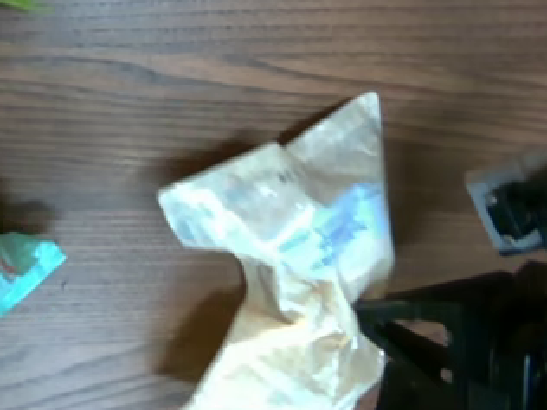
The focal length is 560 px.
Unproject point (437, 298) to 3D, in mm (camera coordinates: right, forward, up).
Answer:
(77, 294, -45)

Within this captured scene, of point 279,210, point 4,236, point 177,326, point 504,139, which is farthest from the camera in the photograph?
point 504,139

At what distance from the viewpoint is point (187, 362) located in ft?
1.114

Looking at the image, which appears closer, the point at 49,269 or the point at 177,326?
the point at 49,269

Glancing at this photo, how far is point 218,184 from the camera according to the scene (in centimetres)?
28.6

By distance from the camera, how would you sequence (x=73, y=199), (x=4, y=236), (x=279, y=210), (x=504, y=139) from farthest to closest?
(x=504, y=139) → (x=279, y=210) → (x=73, y=199) → (x=4, y=236)

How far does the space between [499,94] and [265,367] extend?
213 millimetres

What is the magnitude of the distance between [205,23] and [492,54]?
0.175 m

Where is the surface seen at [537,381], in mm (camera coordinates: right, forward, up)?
(106, 256, -72)

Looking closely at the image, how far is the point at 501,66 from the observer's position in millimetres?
355

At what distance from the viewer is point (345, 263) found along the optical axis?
0.333 m

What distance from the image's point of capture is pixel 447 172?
0.367m

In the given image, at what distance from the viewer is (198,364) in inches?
13.51

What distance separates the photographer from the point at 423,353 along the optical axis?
1.030 ft

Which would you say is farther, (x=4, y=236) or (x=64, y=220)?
(x=64, y=220)

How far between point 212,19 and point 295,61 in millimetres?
51

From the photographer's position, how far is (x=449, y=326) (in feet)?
0.924

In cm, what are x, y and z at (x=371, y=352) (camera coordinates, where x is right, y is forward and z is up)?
(5.6, 35.3, -8.7)

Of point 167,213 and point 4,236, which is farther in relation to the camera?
point 167,213

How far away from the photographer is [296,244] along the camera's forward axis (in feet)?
1.021

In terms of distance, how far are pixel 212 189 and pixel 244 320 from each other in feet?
0.276

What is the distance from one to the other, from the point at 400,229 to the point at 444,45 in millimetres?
111

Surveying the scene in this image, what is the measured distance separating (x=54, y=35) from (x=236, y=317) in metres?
0.191
